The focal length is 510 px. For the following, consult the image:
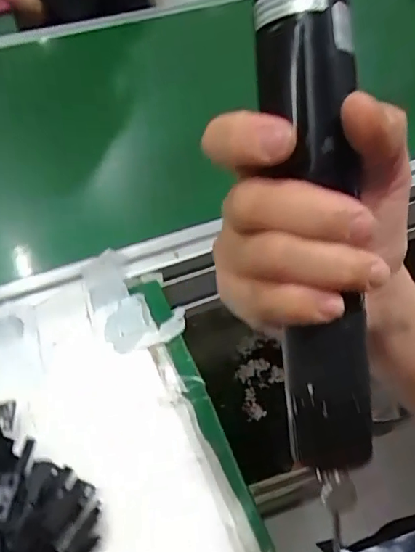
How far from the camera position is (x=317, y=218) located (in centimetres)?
18.0

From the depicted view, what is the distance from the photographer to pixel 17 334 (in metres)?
0.418

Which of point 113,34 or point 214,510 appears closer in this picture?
point 214,510

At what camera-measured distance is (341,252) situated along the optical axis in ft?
0.599

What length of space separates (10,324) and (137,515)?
0.195m

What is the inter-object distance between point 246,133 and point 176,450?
239 mm

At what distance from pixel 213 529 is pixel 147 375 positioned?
12.1 cm

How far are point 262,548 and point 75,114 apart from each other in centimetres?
101.6

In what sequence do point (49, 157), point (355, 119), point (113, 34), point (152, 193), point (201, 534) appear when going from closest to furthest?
1. point (355, 119)
2. point (201, 534)
3. point (113, 34)
4. point (49, 157)
5. point (152, 193)

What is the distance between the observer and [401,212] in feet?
0.692

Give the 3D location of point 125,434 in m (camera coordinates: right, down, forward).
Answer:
(-0.056, 0.108, 0.355)

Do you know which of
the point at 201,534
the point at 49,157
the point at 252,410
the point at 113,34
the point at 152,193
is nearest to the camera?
the point at 201,534

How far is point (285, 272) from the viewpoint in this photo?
18.4 cm

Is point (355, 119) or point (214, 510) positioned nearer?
point (355, 119)

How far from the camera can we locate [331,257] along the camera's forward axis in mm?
182

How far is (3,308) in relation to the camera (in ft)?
1.470

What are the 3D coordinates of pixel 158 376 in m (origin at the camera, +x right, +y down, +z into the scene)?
(-0.036, 0.074, 0.383)

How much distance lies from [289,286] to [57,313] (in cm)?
28.1

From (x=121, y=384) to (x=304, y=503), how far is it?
806mm

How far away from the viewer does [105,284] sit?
1.487 ft

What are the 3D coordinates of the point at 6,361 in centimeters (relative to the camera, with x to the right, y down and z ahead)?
(-15.1, 6.5, 39.6)

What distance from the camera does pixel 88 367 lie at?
0.390m

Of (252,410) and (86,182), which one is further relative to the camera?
(86,182)
